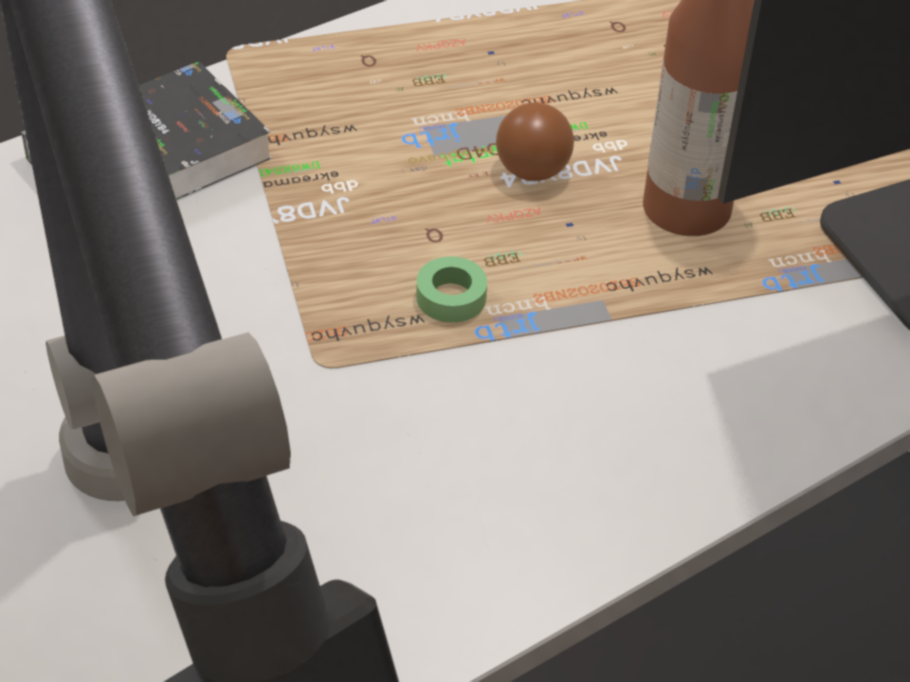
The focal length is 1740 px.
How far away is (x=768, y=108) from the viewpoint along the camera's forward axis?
1219mm

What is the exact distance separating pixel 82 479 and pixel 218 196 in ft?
1.093

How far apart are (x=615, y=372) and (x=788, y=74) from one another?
27.4 centimetres

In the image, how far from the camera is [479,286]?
1377 millimetres

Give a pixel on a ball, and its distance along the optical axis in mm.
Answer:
(535, 141), 1447 mm

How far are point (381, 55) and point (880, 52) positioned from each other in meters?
0.535

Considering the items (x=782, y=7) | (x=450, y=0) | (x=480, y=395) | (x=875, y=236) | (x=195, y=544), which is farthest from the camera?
(x=450, y=0)

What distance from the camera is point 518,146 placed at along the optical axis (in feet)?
4.762

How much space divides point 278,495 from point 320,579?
8.0cm

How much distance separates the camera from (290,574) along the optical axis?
0.774 m

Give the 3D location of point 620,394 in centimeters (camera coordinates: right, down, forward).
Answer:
(12.6, 4.1, 133.0)

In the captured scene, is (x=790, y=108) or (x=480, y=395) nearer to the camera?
(x=790, y=108)

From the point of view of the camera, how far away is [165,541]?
1.220 meters

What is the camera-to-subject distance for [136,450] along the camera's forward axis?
724 mm

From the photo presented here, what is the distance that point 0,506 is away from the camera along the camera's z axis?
123.7 cm

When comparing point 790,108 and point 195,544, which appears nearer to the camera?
point 195,544

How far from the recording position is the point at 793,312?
1.398 meters

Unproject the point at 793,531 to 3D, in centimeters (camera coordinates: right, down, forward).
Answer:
(40.5, 22.8, 207.9)
